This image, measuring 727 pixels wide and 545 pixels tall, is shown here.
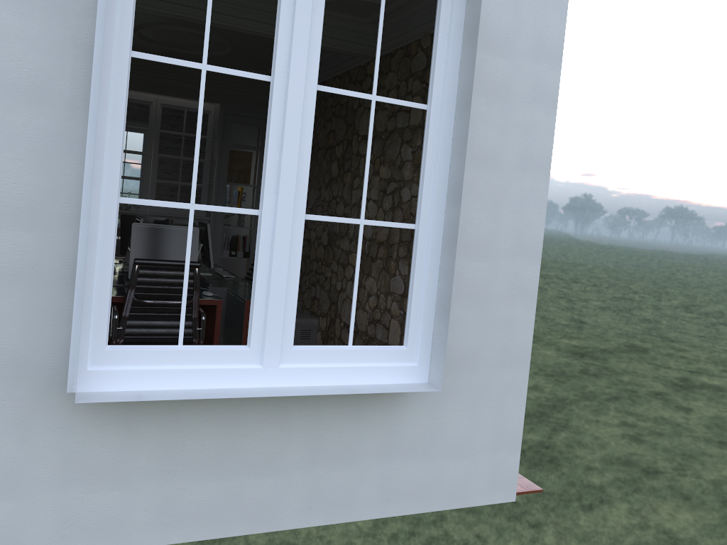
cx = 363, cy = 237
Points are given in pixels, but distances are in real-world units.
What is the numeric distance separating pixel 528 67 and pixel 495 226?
2.70 feet

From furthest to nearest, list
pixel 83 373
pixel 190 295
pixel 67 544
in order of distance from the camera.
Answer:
pixel 190 295
pixel 67 544
pixel 83 373

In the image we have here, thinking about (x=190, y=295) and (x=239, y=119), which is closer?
(x=190, y=295)

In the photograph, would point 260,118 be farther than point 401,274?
Yes

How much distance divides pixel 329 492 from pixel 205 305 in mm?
2326

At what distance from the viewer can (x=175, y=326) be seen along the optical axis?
422 cm

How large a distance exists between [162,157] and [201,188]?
0.62 meters

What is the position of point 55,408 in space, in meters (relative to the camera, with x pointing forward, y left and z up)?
(2.42, 1.19, -0.66)

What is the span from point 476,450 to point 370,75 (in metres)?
3.41

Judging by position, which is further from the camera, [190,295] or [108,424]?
[190,295]

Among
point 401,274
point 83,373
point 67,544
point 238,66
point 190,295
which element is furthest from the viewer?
point 238,66

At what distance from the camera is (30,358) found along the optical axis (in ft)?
7.77

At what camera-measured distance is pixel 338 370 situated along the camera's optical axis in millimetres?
2740

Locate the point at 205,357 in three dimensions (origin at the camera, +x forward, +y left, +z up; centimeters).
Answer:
(251, 63, -48)

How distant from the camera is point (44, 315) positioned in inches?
93.6

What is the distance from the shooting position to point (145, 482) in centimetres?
257

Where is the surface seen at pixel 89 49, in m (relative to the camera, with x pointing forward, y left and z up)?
(2.37, 1.04, 0.71)

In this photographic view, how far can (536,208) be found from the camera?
328 centimetres

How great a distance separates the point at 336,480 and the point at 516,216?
61.9 inches

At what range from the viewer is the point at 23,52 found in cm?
229

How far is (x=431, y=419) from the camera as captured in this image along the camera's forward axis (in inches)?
123

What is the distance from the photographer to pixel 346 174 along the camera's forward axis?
5789mm

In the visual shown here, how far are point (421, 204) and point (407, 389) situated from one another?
83cm
